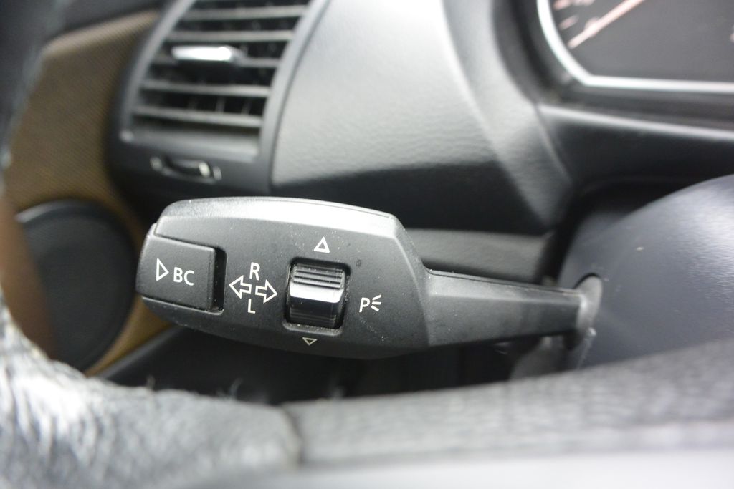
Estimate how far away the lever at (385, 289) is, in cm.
14.7
